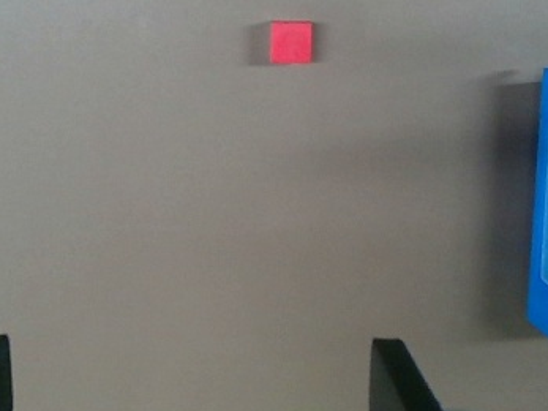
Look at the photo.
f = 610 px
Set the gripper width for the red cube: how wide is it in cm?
My estimate is 3.6 cm.

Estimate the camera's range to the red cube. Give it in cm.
Looks like 54.6 cm.

